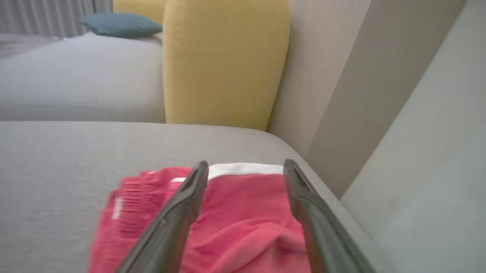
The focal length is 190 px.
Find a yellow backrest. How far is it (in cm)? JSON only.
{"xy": [224, 61], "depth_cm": 44.0}
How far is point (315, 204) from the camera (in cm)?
7.8
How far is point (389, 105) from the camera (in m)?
0.457
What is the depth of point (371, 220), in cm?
55.0
